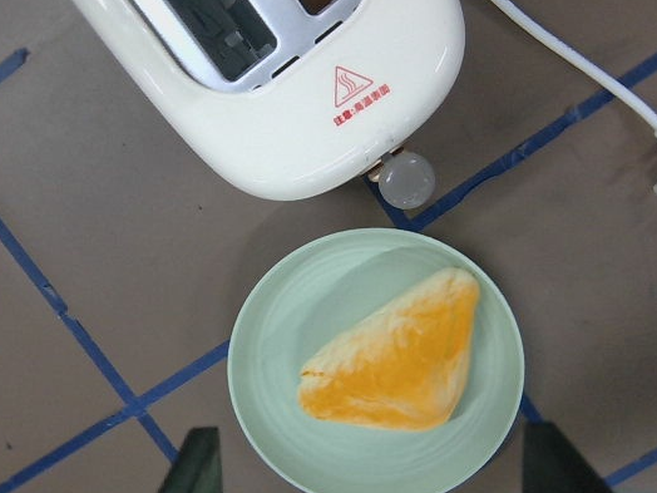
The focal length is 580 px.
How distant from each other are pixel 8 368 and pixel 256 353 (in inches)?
7.40

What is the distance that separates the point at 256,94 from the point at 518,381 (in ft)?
0.885

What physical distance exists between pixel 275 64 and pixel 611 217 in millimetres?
264

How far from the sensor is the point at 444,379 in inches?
14.53

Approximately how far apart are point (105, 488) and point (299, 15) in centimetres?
38.2

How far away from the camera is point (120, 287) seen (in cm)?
41.2

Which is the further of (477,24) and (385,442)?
(385,442)

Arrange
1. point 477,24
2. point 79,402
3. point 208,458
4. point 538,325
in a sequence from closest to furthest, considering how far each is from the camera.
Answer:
point 208,458 → point 477,24 → point 538,325 → point 79,402

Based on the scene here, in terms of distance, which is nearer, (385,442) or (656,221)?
(656,221)

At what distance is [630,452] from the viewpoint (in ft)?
1.358

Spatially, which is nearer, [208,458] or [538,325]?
[208,458]

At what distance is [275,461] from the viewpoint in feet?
1.338

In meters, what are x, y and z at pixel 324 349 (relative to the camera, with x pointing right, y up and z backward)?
(-0.003, -0.068, -0.388)

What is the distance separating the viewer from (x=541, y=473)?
0.138 metres

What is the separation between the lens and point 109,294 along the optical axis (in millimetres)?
413

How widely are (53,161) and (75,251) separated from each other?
0.211 feet

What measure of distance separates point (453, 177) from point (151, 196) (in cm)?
20.6

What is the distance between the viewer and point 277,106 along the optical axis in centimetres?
22.9

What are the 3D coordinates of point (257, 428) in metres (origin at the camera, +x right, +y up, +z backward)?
(-0.049, -0.127, -0.409)

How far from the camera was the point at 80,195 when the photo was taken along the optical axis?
1.315 ft

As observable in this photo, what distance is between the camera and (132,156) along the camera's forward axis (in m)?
0.394

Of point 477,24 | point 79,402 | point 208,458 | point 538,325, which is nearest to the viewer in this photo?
point 208,458

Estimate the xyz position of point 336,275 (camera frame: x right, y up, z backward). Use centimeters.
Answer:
(0.6, -2.0, -39.5)
